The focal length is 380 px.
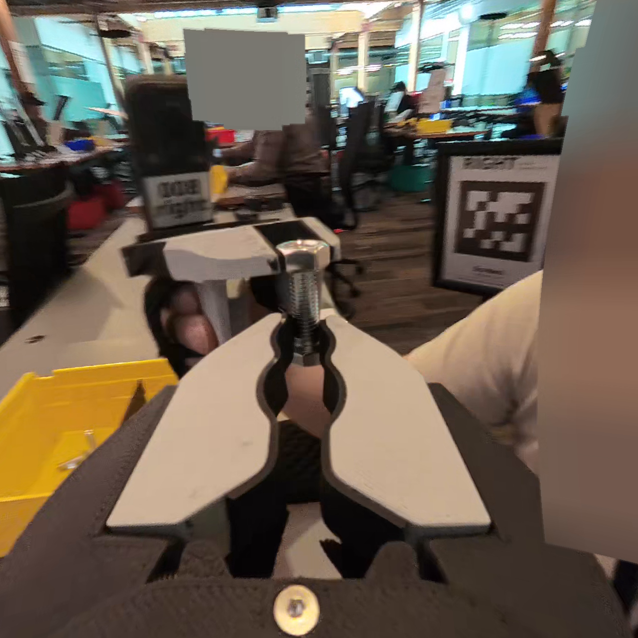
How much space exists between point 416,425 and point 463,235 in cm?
82.0

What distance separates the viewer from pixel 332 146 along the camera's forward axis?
1.896 m

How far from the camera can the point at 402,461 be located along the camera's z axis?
73mm

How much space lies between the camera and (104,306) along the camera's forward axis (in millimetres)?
987

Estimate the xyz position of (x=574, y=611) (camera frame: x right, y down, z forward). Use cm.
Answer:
(3.6, 4.1, 5.1)

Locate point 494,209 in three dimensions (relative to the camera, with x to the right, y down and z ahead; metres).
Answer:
(0.342, -0.208, 0.768)

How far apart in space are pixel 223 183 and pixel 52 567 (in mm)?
2144

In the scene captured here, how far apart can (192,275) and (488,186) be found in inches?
29.62

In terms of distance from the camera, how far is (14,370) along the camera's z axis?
691 millimetres

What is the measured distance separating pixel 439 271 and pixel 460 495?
882mm

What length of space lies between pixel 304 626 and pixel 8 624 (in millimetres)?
40

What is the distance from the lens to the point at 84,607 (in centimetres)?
5.0

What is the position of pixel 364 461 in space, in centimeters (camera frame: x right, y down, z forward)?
(0.9, 2.8, 7.3)

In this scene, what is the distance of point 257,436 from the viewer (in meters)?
0.079

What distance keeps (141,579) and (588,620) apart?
6.4 cm

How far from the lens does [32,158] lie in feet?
11.973

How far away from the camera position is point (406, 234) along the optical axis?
362.0 centimetres

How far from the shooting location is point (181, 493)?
0.217ft
